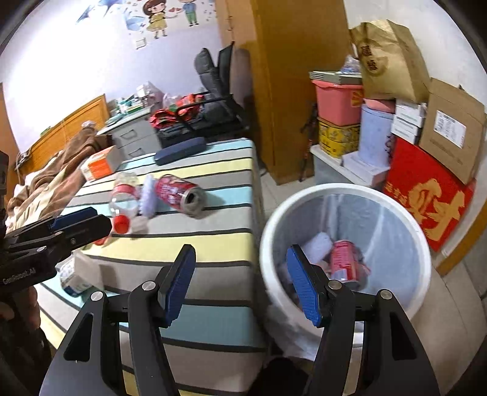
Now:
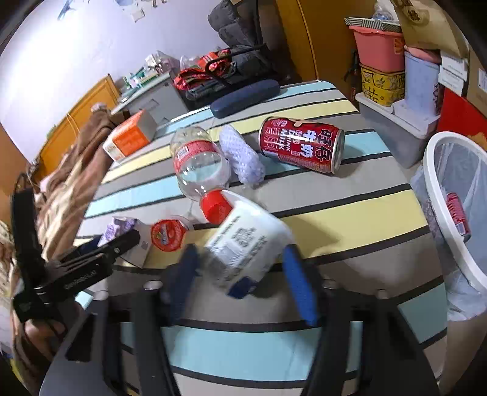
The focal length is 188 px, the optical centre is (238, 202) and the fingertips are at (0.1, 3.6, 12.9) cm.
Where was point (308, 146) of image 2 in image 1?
[172, 196]
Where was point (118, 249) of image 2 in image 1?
[75, 240]
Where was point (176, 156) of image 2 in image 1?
[113, 191]
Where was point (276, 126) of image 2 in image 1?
[162, 182]
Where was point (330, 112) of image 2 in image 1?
[227, 169]
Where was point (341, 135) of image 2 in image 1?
[194, 192]
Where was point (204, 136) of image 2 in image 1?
[133, 180]
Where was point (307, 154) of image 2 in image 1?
[171, 202]
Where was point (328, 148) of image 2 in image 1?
[180, 199]
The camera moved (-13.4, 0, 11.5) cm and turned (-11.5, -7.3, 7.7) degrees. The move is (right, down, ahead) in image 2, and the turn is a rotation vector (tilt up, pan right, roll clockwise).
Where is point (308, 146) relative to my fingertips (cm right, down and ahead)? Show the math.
Match in image 1: (172, 196)
Lens distortion: too large to triangulate
Depth ≈ 16.0 cm
Right of the camera ≈ 6.5 cm
Down from the camera ≈ -5.2 cm
From the fingertips = (right, down, depth) − fingertips = (6.5, -5.2, 16.0) − (0.1, 3.6, 12.9) = (6.4, -8.8, 3.1) cm
Between the fingers? no
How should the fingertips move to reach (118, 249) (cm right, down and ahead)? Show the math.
Match in image 1: (75, 240)
Lens distortion: too large to triangulate
Depth ≈ 15.3 cm
Right of the camera ≈ -11.8 cm
Down from the camera ≈ 4.6 cm
From the fingertips = (right, down, depth) − fingertips = (-11.8, 4.6, 15.3) − (0.1, 3.6, 12.9) = (-11.9, 1.0, 2.4) cm
Between the fingers? no
